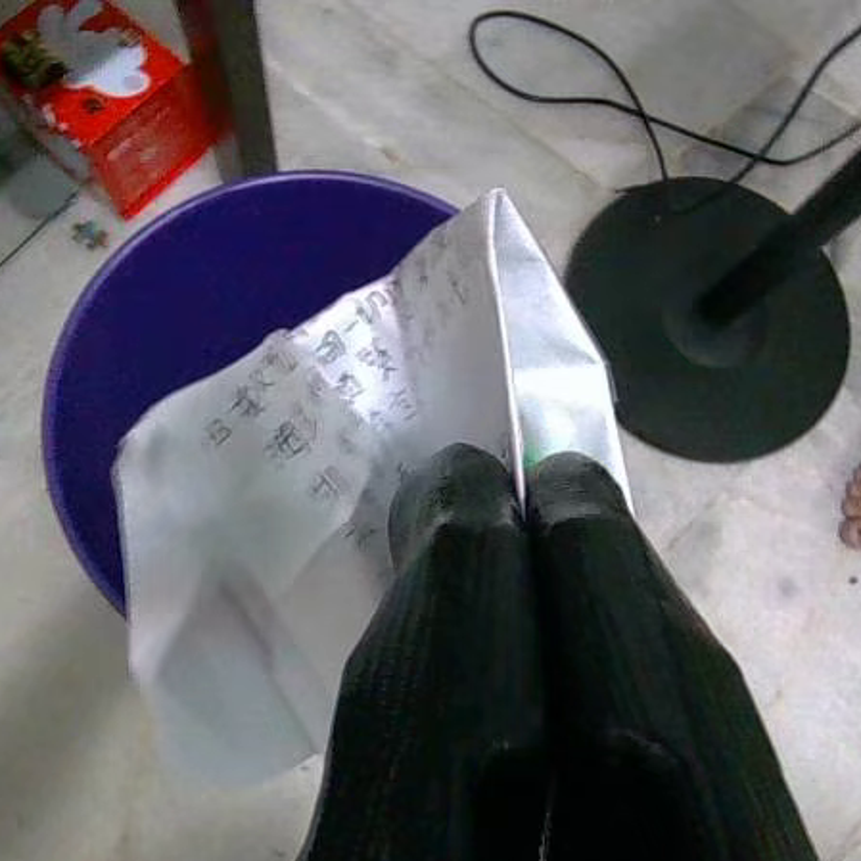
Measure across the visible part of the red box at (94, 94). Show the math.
True size ≈ 13.1 cm
Edge pixels: (42, 141), (155, 40)
Size in the image = √((155 − 42)² + (141 − 40)²) = 152 px
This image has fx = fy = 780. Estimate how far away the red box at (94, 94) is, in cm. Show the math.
Distance = focal length × true size / size in the image = 780 × 13.1 / 152 = 67.2 cm
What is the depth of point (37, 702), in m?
0.634
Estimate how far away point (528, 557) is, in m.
0.074
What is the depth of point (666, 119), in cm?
83.2
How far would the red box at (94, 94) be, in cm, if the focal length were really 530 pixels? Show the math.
Distance = focal length × true size / size in the image = 530 × 13.1 / 152 = 45.7 cm
